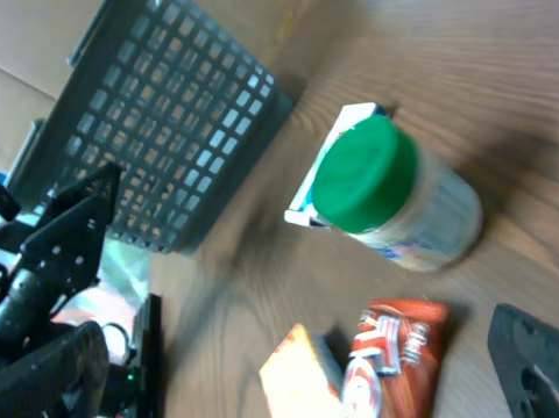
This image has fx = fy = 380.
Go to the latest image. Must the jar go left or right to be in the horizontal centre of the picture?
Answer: left
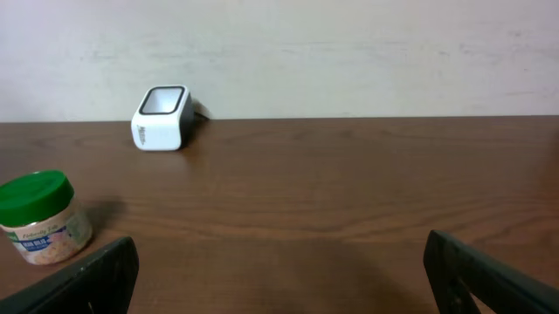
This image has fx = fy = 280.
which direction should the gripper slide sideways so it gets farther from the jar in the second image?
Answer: right
